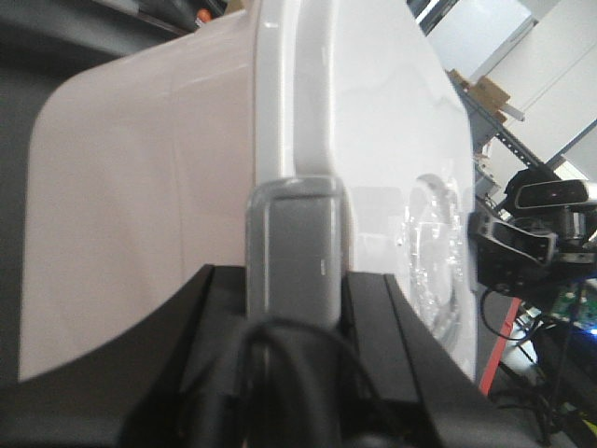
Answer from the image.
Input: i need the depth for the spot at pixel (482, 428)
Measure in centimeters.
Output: 6.2 cm.
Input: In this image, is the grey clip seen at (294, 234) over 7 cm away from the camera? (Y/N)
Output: Y.
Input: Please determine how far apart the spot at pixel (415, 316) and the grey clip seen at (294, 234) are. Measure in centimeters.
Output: 3.0 cm.
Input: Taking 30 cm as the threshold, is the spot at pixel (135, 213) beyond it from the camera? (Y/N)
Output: N.
